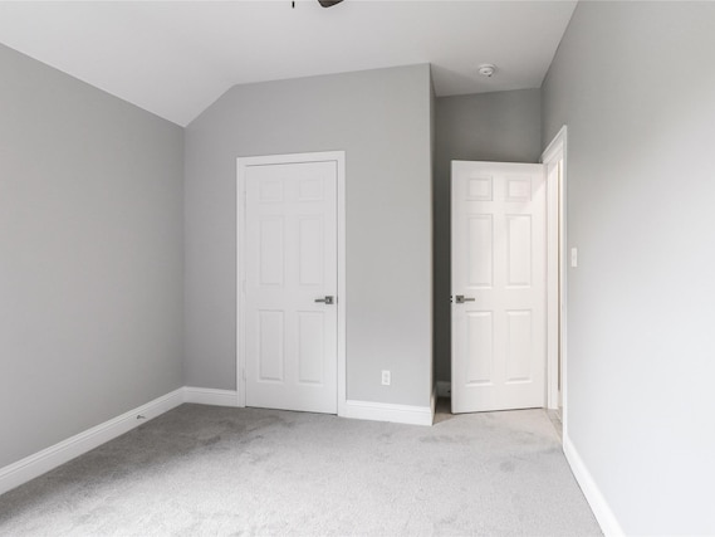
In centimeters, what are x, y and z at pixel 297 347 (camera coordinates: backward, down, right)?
(-349, 67, -51)

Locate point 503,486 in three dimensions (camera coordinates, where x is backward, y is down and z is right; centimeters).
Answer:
(-225, 121, 81)

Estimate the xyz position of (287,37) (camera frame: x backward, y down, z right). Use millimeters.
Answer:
(-2840, -1599, -483)

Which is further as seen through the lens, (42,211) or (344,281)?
(344,281)

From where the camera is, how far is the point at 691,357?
1.18 m

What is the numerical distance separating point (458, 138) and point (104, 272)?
3.13 m

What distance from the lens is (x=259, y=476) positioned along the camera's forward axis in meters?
2.41

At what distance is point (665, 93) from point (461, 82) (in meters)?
2.44

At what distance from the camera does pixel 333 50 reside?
301cm

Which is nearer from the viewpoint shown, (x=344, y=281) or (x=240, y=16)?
(x=240, y=16)

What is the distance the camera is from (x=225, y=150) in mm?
3638

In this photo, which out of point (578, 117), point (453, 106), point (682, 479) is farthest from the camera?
point (453, 106)

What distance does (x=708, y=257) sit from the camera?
42.9 inches

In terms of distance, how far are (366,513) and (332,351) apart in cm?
148

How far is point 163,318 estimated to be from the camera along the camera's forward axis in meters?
3.54

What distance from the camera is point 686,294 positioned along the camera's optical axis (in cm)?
120

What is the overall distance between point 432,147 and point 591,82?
140cm

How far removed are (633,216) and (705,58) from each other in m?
0.63

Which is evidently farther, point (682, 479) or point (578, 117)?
point (578, 117)

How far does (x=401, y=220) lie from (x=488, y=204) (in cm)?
78

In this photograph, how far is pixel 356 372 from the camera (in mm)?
3318

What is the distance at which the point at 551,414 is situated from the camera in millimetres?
3278

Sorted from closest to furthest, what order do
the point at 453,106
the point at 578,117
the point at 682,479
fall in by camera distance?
the point at 682,479 → the point at 578,117 → the point at 453,106
